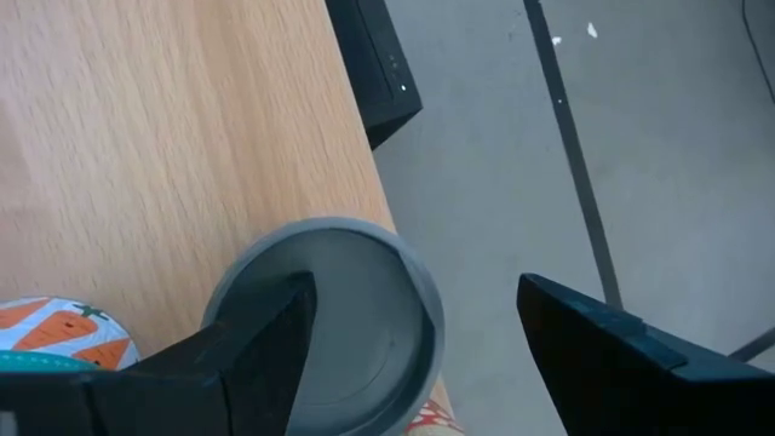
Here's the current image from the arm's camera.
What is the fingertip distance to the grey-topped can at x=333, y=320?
2.8 centimetres

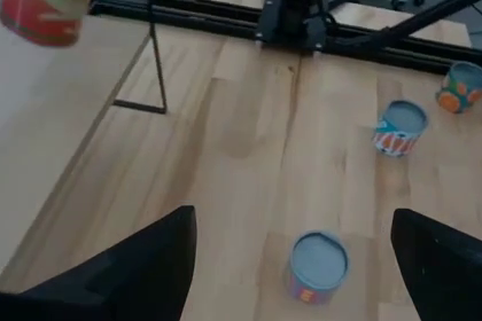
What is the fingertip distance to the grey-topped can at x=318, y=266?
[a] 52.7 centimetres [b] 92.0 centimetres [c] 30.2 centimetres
c

